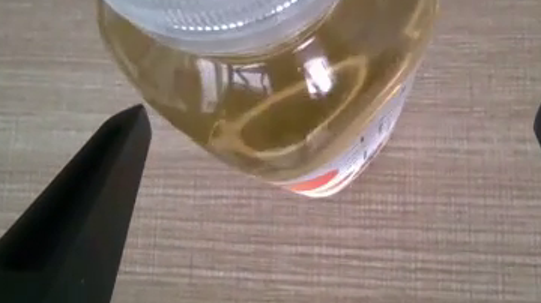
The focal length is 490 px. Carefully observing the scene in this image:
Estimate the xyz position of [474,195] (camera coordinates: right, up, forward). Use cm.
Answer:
(8.6, -1.9, 20.3)

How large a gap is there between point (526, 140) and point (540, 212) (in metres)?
0.03

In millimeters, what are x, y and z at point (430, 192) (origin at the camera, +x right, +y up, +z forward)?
(69, -18, 207)

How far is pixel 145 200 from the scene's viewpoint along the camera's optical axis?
0.755ft

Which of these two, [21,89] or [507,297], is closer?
[507,297]

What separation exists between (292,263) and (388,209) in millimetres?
48

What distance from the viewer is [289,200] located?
0.714ft

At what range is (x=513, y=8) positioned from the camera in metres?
0.21

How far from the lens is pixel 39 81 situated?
9.87 inches

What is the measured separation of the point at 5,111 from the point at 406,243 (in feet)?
0.67

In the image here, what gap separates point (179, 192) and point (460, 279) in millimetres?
128

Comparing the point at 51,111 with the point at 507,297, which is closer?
the point at 507,297

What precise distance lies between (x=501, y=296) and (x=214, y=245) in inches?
4.83

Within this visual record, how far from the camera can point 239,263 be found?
21.8 cm

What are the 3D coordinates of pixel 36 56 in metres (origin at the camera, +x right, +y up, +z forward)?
(-0.117, 0.048, 0.253)

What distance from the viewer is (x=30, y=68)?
9.96 inches

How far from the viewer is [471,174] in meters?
0.20

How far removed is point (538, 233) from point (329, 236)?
8.6cm

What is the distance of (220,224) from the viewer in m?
0.22

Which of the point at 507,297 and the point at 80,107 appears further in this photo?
the point at 80,107

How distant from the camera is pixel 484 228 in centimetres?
20.0
